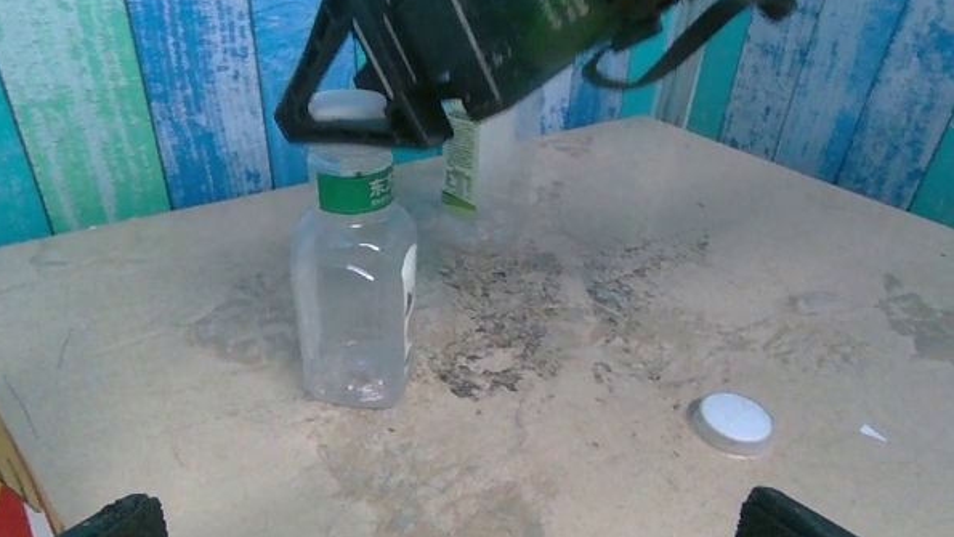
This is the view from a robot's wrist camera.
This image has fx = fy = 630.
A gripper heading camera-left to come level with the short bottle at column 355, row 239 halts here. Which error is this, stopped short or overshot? Stopped short.
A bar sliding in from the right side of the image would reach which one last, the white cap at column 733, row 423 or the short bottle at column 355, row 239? The short bottle.
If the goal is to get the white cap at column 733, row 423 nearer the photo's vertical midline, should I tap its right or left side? Right.
